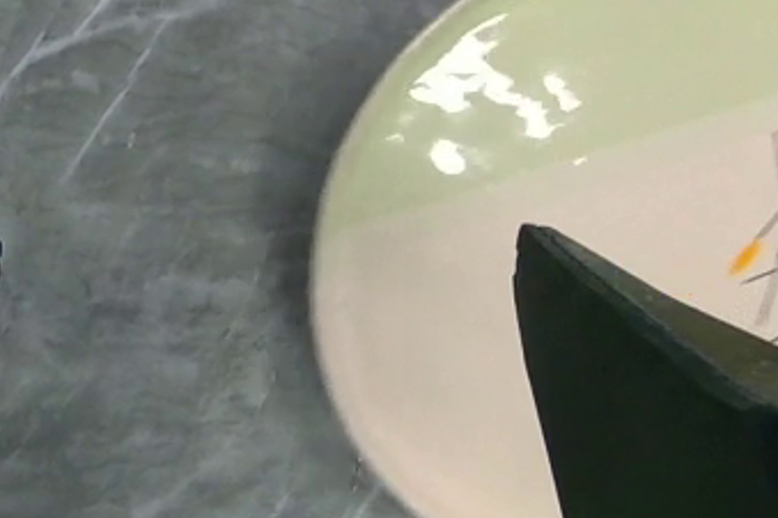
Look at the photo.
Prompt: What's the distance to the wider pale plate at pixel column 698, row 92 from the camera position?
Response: ~28.0 centimeters

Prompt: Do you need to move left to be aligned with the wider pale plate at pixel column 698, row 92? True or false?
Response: false

